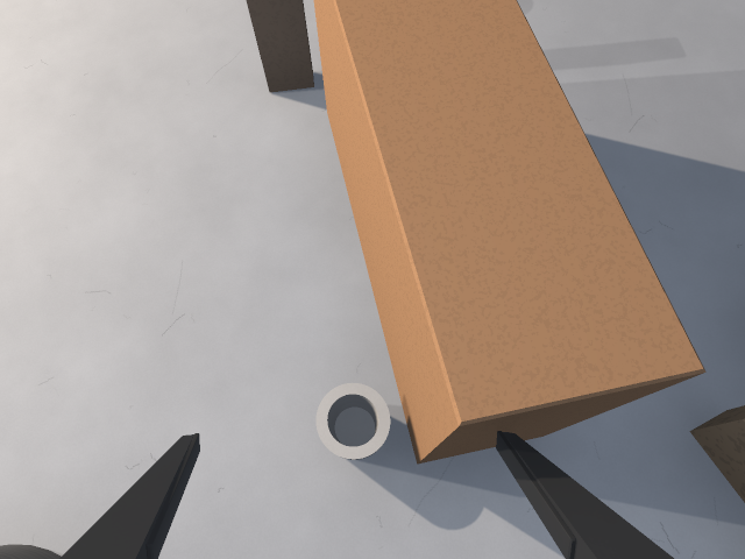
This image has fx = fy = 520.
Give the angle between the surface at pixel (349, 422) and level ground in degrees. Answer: 0
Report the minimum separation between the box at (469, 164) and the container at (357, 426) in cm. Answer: 0.9
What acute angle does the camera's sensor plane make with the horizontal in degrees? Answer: 23
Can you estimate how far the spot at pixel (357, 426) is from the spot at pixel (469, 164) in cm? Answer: 13.7
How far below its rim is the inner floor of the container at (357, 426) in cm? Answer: 2.3
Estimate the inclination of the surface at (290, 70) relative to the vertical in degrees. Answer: 0
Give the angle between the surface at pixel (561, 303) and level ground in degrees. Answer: 0
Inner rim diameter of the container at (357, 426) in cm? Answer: 2.1
